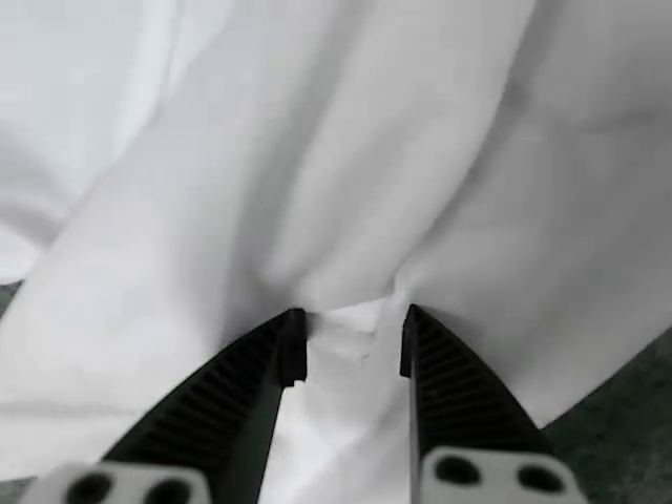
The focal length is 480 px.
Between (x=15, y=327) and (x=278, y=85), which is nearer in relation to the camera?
(x=278, y=85)

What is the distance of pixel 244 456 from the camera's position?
0.287 ft

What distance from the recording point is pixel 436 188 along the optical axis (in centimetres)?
11.4

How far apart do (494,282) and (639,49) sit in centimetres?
6.1

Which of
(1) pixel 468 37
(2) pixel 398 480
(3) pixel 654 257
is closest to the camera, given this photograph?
(1) pixel 468 37

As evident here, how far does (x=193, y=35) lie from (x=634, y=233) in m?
0.114

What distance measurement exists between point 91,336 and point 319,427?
0.236ft

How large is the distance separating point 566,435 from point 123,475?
0.130m

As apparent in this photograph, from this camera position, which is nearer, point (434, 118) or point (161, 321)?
point (434, 118)

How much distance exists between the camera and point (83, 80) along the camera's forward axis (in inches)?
4.09

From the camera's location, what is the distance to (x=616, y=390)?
139 millimetres

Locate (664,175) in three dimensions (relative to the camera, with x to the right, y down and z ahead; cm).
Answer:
(8.1, -1.7, 11.4)

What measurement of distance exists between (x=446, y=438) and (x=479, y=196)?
0.059 m

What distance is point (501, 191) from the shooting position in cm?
11.6

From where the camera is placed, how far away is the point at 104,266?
0.124m

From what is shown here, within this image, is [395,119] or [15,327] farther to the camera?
[15,327]

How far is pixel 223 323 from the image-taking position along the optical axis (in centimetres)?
13.1

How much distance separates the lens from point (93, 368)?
0.453ft

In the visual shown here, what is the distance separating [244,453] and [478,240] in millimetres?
75

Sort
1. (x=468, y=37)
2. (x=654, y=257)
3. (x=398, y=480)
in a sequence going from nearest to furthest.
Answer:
(x=468, y=37) < (x=654, y=257) < (x=398, y=480)

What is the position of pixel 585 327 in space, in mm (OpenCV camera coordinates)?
(71, 22, 131)

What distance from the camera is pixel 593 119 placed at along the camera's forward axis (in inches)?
4.25

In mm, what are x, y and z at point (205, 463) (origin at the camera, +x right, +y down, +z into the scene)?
(-20, 36, 80)
